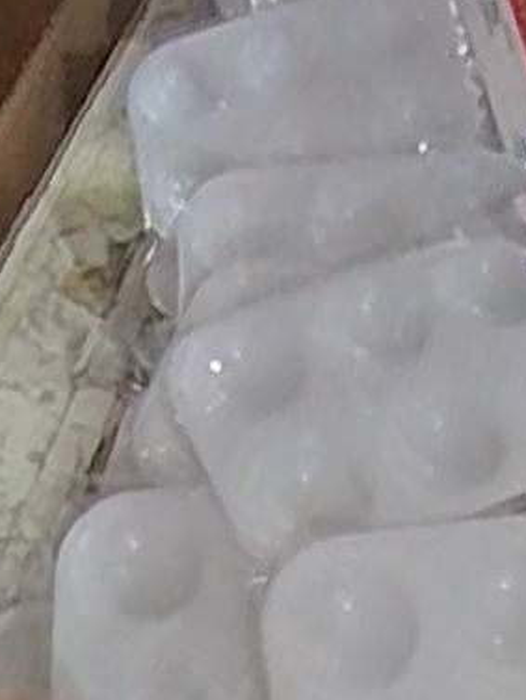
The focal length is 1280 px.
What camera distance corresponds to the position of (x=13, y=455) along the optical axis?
17.21 inches

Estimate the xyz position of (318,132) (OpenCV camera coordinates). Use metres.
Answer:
(0.019, -0.076, 0.442)

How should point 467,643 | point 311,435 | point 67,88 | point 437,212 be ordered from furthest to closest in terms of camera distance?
1. point 67,88
2. point 437,212
3. point 311,435
4. point 467,643

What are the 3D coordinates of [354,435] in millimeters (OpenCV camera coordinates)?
(25, 23, 350)

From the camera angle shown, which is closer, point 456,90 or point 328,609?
point 328,609

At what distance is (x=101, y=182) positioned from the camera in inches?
21.12

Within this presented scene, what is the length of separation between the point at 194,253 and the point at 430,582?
161mm

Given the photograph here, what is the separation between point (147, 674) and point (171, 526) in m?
0.04

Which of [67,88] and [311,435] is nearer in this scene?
[311,435]

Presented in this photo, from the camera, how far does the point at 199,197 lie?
454 mm

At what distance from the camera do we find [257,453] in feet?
1.14

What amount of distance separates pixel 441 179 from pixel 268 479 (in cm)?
12.9

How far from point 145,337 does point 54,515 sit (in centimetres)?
8.0

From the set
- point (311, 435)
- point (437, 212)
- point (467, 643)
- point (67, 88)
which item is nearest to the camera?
point (467, 643)

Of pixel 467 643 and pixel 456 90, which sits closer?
pixel 467 643

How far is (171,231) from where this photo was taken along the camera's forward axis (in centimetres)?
44.8

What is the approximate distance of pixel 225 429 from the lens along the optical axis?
35.3 cm

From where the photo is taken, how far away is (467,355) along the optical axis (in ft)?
1.21

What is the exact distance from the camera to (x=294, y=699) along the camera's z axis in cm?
31.4

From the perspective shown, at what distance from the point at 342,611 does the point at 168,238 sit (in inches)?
6.93

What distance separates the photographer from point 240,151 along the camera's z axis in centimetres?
45.4

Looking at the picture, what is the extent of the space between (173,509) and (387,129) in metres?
0.16

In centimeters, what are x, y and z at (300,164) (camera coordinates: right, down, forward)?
(1.3, -6.4, 44.0)
